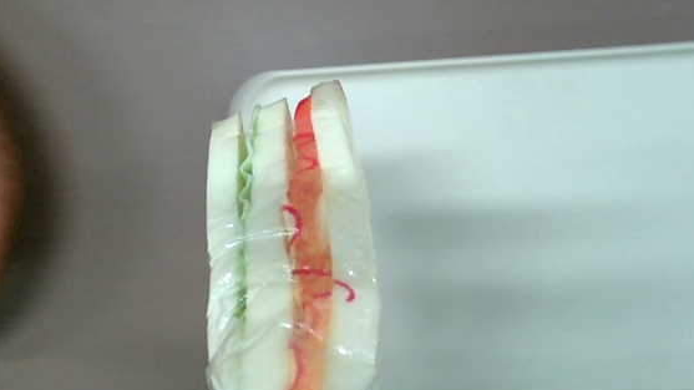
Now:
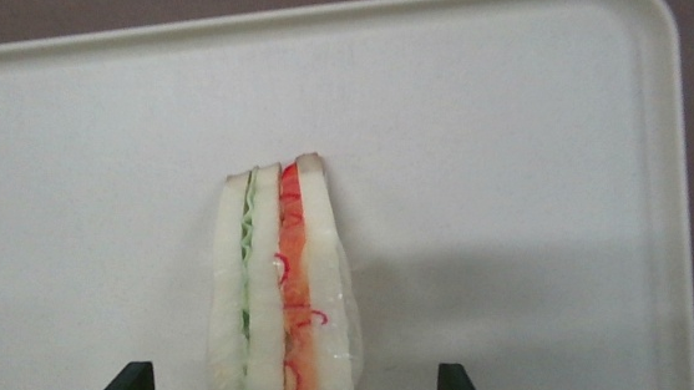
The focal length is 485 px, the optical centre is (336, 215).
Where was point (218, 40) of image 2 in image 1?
[479, 68]
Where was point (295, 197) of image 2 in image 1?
moved
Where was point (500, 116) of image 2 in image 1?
[674, 133]
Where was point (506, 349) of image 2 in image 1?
[654, 293]
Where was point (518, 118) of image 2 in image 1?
[688, 135]
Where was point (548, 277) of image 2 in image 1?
[692, 246]
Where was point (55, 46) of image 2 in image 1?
[364, 66]
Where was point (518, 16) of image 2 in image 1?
out of view
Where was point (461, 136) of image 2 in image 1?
[644, 145]
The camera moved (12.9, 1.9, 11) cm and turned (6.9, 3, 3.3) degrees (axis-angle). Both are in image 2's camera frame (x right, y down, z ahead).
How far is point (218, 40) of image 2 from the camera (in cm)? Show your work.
In image 1: (479, 68)
Lens distortion: small
With the camera's turn undone = (479, 68) rotated by (-6.9, -3, -3.3) degrees = (441, 124)
Shift in x = 441 − 218 = 223 px
Pixels from centre = 441 − 336 = 105 px
Depth = (focal length × move right − pixels from centre × move ahead) ÷ shift = (485 × 12.9 − 105 × 11) ÷ 223 = (6256.5 − 1155) ÷ 223 = 5101.5 ÷ 223 = 22.9 cm
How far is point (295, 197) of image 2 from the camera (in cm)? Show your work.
In image 1: it moved, so can't triangulate
Estimated depth ≈ 19.5 cm
